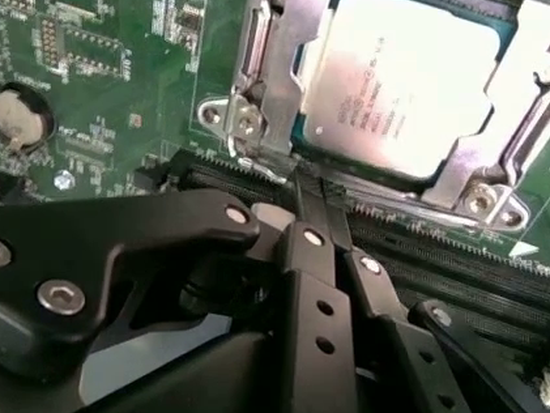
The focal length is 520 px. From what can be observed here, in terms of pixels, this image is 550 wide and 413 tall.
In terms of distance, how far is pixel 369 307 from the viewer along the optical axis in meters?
0.107

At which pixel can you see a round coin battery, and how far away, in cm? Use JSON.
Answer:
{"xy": [17, 118], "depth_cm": 17.4}

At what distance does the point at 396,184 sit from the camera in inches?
5.93

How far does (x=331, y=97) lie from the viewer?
138 millimetres

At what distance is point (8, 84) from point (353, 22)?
0.381 ft

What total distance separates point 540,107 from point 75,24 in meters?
0.130

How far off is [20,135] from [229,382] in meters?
0.140

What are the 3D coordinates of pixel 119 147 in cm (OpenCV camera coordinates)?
(-5.3, -2.0, 17.7)

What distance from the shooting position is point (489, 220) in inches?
5.90

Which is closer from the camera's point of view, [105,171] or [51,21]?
[51,21]

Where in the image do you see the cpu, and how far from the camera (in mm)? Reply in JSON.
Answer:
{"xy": [408, 75], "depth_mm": 129}

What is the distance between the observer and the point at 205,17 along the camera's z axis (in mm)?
143

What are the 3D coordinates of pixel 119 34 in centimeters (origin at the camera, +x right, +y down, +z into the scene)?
(-4.5, -5.0, 15.3)

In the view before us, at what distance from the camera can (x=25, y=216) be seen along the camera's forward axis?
81 mm

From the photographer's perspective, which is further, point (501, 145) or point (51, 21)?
point (51, 21)

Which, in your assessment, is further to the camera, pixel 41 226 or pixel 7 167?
pixel 7 167

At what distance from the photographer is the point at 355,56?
13.0cm

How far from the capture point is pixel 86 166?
186 millimetres

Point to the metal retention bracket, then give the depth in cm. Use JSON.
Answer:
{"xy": [271, 71], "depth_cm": 14.0}

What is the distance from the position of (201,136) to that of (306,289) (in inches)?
3.37
